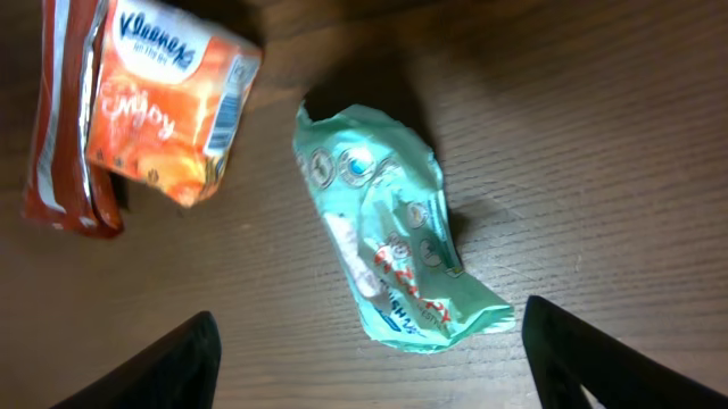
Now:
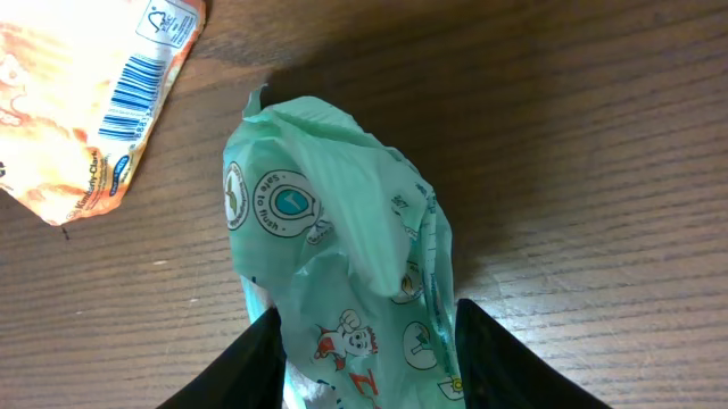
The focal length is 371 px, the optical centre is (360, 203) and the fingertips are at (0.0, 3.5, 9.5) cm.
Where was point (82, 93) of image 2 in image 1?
[199, 123]
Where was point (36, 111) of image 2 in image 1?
[171, 138]
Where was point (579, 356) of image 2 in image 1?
[535, 261]
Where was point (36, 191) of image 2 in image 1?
[176, 187]
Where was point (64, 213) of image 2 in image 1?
[193, 198]
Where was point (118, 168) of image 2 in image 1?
[218, 167]
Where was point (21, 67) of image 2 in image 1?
[161, 111]
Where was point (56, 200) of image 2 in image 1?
[188, 191]
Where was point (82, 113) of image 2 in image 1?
[199, 135]
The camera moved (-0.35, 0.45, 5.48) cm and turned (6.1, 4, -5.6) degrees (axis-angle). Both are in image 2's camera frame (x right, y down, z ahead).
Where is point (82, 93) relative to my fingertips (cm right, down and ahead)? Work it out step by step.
Match in image 1: (199, 123)
Lens distortion: small
With the camera's turn undone = (199, 123) rotated by (-6.1, -4, 5.6) degrees = (178, 145)
Parallax in x = 178 − 82 = 96 px
Pixels from centre = 178 − 360 = -182 px
Depth = (focal length × move right − pixels from centre × move ahead) / parallax = (371 × (-0.35) − (-182) × 5.48) / 96 = (-129.85 − (-997.36)) / 96 = 867.51 / 96 = 9.0 cm
Right of the camera = (x − centre x) × depth / focal length = (82 − 360) × 9.0 / 371 = -6.7 cm
Down from the camera = (y − centre y) × depth / focal length = (93 − 203) × 9.0 / 371 = -2.7 cm
From the fingertips = (right, down, depth) − fingertips = (-6.7, -2.7, 9.0) − (0.0, 3.5, 9.5) = (-6.7, -6.2, -0.5) cm
Between the fingers? no
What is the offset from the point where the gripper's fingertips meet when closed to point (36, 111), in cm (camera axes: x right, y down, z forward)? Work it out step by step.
Match in image 1: (171, 138)
Lens distortion: small
With the camera's turn undone = (171, 138) rotated by (-6.1, -4, 5.6) degrees = (146, 157)
Parallax in x = 146 − 36 = 110 px
Pixels from centre = 146 − 360 = -214 px
Depth = (focal length × move right − pixels from centre × move ahead) / parallax = (371 × (-0.35) − (-214) × 5.48) / 110 = (-129.85 − (-1172.72)) / 110 = 1042.87 / 110 = 9.5 cm
Right of the camera ≈ -8.4 cm
Down from the camera ≈ -2.4 cm
From the fingertips = (right, down, depth) − fingertips = (-8.4, -2.4, 9.5) − (0.0, 3.5, 9.5) = (-8.4, -5.9, 0.0) cm
Between the fingers? no
